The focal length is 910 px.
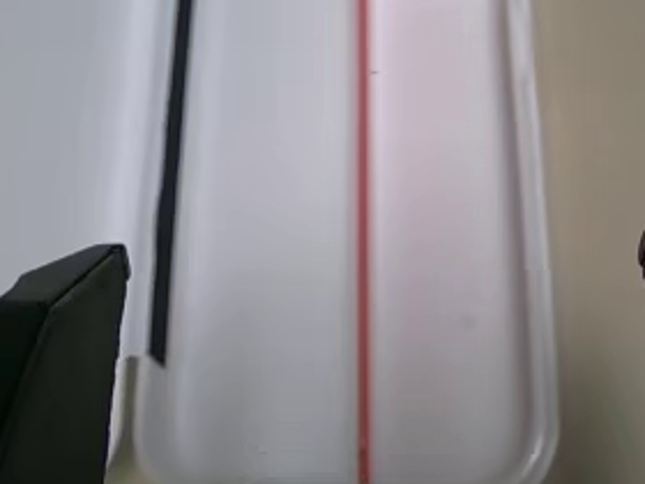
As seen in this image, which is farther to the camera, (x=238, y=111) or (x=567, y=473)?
(x=238, y=111)

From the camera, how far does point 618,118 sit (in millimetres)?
204

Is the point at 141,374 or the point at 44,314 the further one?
the point at 141,374

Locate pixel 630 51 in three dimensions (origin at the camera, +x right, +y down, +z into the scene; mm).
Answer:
(71, -44, 208)

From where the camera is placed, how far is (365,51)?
22.3 cm

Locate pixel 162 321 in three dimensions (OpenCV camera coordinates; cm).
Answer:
(-3.6, 1.8, 20.7)

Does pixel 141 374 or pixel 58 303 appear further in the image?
pixel 141 374

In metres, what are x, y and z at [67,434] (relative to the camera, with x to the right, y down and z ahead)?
(-0.028, 0.021, 0.098)

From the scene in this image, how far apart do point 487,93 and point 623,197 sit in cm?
4.0

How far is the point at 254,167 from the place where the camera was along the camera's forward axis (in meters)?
0.220

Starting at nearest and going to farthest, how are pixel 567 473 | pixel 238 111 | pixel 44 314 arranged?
pixel 44 314 < pixel 567 473 < pixel 238 111

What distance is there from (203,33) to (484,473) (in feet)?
0.431

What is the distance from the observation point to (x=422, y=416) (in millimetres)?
191

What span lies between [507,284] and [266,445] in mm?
63

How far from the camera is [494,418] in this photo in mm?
187

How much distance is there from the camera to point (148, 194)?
212 mm

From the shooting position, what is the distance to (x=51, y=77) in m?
0.208

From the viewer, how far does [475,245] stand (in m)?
0.201

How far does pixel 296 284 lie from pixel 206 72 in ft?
0.209

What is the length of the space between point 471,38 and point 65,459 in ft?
0.507

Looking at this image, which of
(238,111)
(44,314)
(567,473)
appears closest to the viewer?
(44,314)

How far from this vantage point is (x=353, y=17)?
226 millimetres

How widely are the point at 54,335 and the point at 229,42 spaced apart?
0.497 ft
